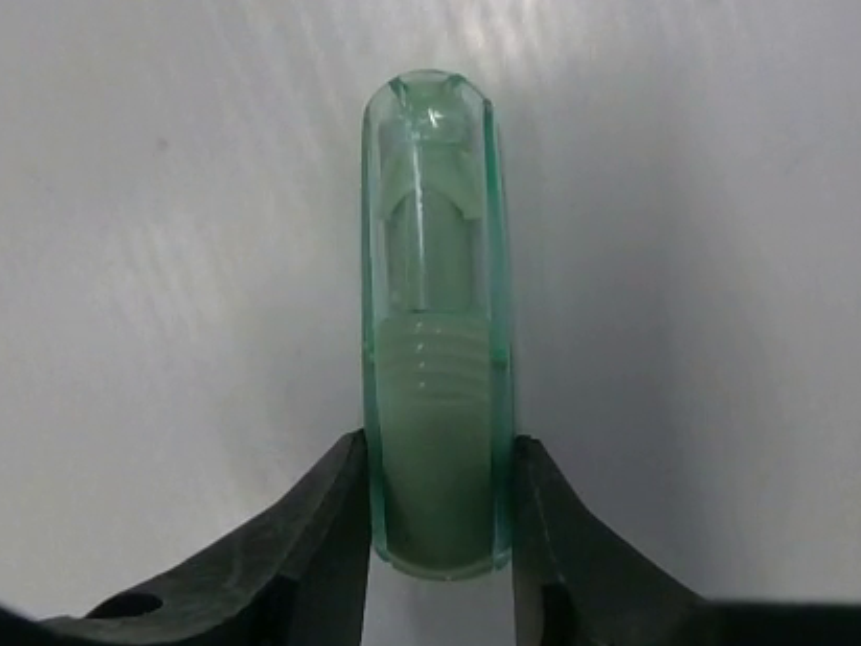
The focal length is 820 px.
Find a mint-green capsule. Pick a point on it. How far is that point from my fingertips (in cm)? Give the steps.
Where the fingertips would meet: at (441, 456), depth ≈ 14.9 cm
Mint-green capsule: at (435, 222), depth ≈ 12.4 cm
Forward = object depth − fingertip depth = 12.4 − 14.9 = -2.5 cm
Right of the fingertips ≈ 0.0 cm
Down from the fingertips ≈ -3.8 cm
Distance = √(forward² + right² + down²) = √((-2.5)² + 0.0² + (-3.8)²) = 4.5 cm
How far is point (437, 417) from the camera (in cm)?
12.9
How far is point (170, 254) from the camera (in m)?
0.14
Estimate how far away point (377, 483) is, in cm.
13.4
